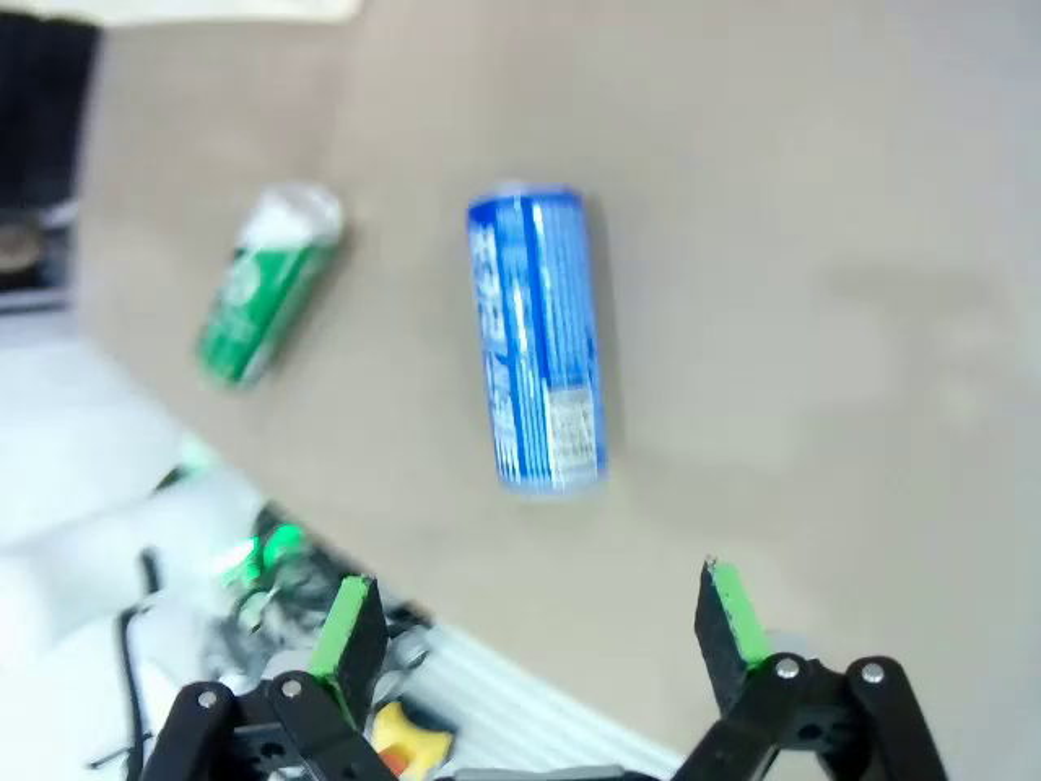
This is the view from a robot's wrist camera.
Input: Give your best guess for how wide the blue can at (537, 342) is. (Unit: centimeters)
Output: 4.9 cm, roughly.
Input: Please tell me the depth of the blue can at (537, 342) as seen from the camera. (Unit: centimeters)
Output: Estimated at 23.7 cm.
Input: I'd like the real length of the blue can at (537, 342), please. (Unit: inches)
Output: I'd say 4.9 in.
